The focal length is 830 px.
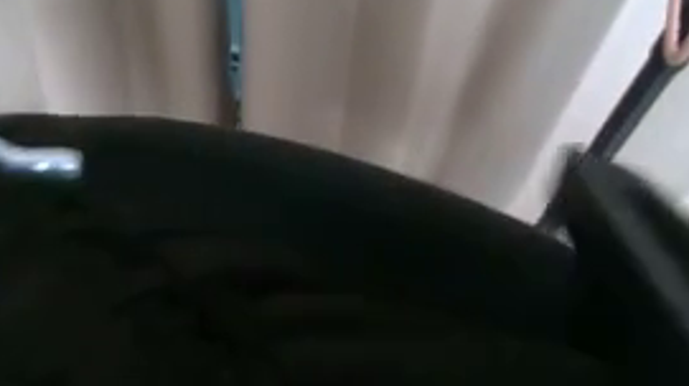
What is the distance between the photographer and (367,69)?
1002 mm

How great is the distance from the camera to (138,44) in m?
1.026

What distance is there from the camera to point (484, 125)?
1.091m

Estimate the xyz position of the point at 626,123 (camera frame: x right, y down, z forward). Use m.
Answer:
(0.216, -0.054, 0.671)

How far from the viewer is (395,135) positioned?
106.1cm

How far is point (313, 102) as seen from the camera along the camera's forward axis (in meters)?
1.064

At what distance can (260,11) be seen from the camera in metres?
0.864

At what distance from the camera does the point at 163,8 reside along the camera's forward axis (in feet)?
3.020

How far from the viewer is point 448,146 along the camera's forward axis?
3.899 ft

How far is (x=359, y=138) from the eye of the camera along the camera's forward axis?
3.721 ft
